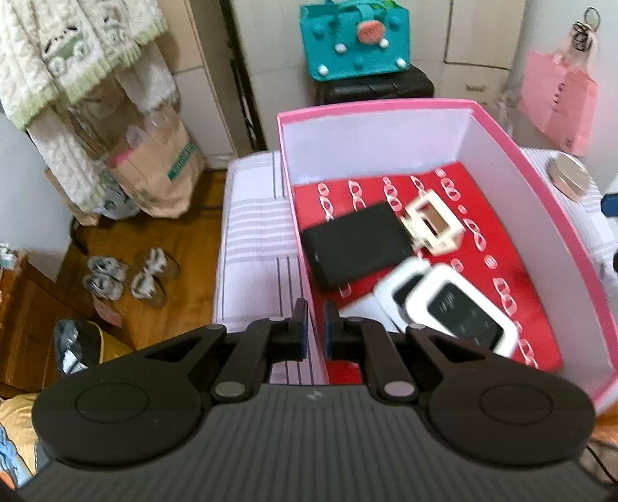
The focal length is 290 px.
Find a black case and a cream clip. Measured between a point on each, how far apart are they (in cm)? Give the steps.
Black case: pixel (355, 245), depth ≈ 25.3 cm
Cream clip: pixel (433, 226), depth ≈ 26.3 cm
Offset across the image ≈ 8.1 cm
Depth offset = 26.3 - 25.3 = 1.0 cm
Total distance = sqrt(offset across the image^2 + depth offset^2) = sqrt(8.1^2 + 1.0^2) = 8.2 cm
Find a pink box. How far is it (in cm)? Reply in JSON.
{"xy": [560, 216], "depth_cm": 16.7}
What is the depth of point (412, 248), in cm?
24.8
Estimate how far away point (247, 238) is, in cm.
30.2
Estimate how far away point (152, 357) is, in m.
0.068
